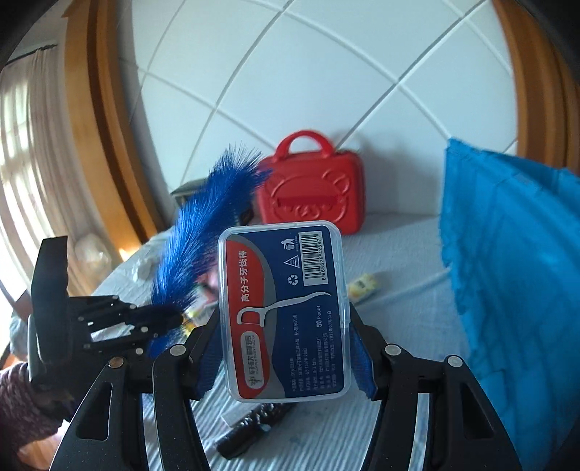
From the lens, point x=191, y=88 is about 61 centimeters away.
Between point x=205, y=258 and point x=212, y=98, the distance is 70 centimeters.
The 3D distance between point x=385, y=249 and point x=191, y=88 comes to 84 centimeters.
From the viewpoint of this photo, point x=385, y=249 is 55 centimeters away.
